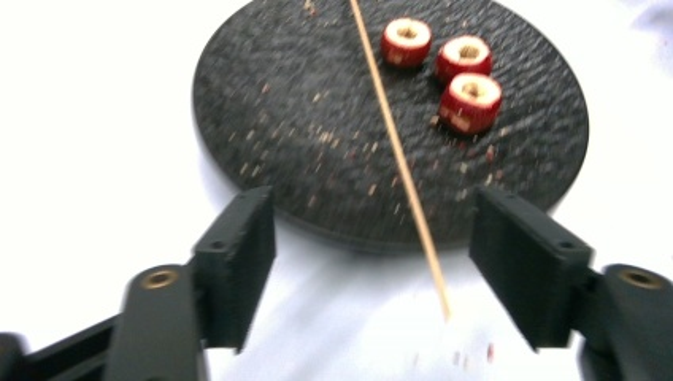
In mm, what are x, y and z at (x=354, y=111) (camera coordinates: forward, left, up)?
(190, -10, 43)

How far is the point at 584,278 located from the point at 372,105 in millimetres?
144

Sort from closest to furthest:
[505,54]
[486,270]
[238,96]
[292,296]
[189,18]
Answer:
[486,270] < [292,296] < [238,96] < [505,54] < [189,18]

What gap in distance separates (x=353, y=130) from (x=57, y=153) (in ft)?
0.508

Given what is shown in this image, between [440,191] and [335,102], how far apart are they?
77 millimetres

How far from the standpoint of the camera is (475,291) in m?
0.151

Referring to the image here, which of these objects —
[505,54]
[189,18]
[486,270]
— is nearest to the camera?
[486,270]

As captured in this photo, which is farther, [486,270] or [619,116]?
[619,116]

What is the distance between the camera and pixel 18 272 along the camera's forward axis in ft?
0.480

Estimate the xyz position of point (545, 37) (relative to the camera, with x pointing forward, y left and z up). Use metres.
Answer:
(0.207, -0.126, 0.093)

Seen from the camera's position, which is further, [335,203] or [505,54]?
[505,54]

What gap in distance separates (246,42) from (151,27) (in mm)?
86

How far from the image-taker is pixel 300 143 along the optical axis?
6.83 inches

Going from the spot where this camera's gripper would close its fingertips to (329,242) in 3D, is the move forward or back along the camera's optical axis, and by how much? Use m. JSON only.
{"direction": "forward", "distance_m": 0.045}

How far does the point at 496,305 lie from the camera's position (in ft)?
0.485

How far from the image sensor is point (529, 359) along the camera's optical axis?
0.137 metres

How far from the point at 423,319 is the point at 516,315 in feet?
0.219

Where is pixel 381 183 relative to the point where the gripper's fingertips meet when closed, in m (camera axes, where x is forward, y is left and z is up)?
(0.049, -0.012, 0.011)

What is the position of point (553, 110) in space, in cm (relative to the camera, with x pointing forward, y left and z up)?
(18.3, -11.6, 4.3)

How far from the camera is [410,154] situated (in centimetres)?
17.5

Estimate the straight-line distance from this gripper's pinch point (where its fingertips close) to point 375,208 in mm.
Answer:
39

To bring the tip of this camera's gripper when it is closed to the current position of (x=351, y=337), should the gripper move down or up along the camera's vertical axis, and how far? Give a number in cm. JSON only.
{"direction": "down", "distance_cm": 5.2}

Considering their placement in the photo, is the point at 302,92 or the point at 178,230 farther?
the point at 302,92

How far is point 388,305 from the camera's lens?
146mm

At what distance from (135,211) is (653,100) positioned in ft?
1.013

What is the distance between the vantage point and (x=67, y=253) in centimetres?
15.1

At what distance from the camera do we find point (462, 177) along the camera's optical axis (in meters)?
0.166
